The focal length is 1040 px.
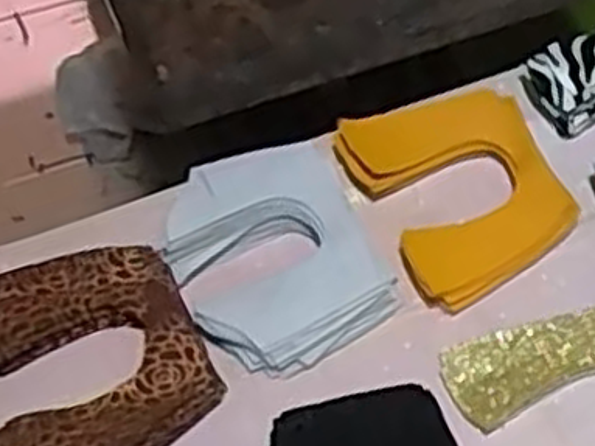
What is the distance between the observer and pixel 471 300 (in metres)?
0.695

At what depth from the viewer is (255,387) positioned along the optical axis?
27.37 inches

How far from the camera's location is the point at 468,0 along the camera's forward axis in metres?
0.907

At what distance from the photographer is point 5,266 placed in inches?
29.42

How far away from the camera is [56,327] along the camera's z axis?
0.706 m

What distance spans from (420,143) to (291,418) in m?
0.228

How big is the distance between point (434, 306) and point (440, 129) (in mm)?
139

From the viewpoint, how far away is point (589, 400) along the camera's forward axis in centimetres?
63.3

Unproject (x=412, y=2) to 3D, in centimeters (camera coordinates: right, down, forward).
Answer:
(10.1, -19.4, 90.9)

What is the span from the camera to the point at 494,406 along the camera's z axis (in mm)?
638

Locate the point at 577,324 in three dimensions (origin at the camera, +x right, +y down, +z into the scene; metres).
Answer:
(0.182, 0.067, 0.658)

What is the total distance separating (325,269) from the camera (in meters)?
0.681

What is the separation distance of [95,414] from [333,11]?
0.406m

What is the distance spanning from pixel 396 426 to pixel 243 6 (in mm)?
423

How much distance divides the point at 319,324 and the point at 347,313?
19mm

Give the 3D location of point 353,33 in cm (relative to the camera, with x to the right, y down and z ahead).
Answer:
(4.9, -16.0, 88.2)

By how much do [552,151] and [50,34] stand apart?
149.0cm

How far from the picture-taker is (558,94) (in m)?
0.744
